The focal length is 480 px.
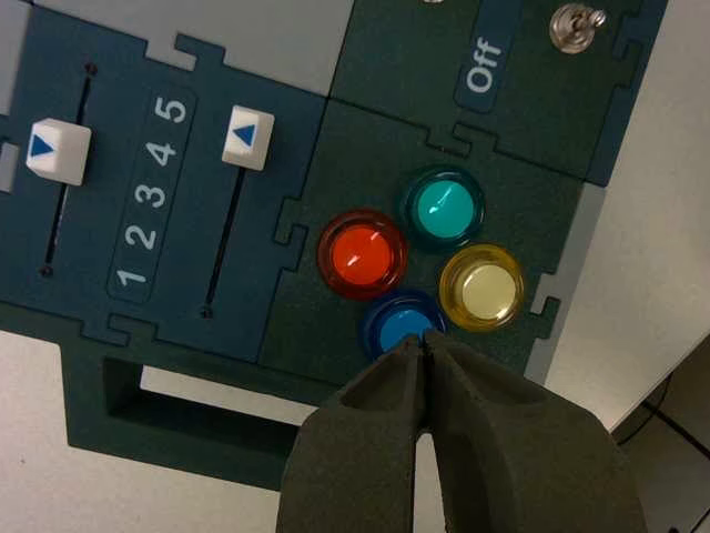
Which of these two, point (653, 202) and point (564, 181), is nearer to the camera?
point (564, 181)

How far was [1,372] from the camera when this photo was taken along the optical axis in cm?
26.6

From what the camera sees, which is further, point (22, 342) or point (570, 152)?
point (22, 342)

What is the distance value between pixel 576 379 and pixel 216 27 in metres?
0.253

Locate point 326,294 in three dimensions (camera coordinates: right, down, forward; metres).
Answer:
(-0.010, 0.010, 0.178)

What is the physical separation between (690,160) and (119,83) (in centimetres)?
28.6

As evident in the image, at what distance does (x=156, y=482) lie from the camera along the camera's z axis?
27.5cm

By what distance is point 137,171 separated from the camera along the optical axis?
0.561 feet

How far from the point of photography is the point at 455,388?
0.097m

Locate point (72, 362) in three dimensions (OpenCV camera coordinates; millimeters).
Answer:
(-100, 34, 177)

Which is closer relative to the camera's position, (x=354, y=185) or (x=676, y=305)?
(x=354, y=185)

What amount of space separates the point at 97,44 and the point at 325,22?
7.7 centimetres

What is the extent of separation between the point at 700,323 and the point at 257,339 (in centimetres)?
25.9

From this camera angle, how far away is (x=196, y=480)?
0.902ft

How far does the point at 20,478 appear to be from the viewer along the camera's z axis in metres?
0.273

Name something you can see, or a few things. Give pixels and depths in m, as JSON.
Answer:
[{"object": "blue button", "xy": [399, 322], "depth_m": 0.172}]

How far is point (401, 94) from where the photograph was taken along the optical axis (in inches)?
6.70

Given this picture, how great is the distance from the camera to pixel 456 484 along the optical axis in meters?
0.106
